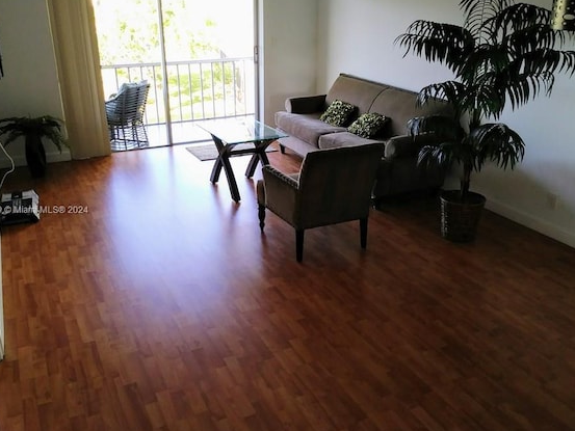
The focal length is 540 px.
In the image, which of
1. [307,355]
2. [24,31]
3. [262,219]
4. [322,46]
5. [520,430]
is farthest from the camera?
[322,46]

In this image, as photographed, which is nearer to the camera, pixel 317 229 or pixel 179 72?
pixel 317 229

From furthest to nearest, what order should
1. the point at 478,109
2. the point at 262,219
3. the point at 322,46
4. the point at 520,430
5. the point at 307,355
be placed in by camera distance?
the point at 322,46 > the point at 262,219 > the point at 478,109 > the point at 307,355 > the point at 520,430

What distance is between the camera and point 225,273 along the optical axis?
3.65 metres

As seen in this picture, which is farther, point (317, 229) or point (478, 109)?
point (317, 229)

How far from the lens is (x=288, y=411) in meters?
2.46

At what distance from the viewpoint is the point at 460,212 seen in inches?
158

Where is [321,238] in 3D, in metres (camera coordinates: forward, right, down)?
(4.19, 0.27, 0.18)

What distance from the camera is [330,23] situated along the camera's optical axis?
6536 mm

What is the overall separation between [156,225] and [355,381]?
7.60 feet

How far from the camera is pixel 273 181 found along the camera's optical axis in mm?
3882

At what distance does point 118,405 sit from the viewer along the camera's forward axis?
8.17 ft

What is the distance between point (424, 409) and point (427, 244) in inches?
70.9

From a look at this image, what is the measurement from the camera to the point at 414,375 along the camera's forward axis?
8.85 feet

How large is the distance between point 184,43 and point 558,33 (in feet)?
15.6

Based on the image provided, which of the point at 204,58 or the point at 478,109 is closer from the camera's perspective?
the point at 478,109

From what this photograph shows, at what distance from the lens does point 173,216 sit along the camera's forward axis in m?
4.53

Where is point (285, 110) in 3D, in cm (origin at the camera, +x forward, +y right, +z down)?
(693, -3, -135)

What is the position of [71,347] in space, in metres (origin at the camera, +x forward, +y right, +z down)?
(2.89, -1.15, 0.70)

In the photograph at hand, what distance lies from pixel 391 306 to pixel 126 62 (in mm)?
5076

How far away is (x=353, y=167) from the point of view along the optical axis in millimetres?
3657

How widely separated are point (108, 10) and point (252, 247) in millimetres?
4085

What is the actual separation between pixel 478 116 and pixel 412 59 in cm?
179
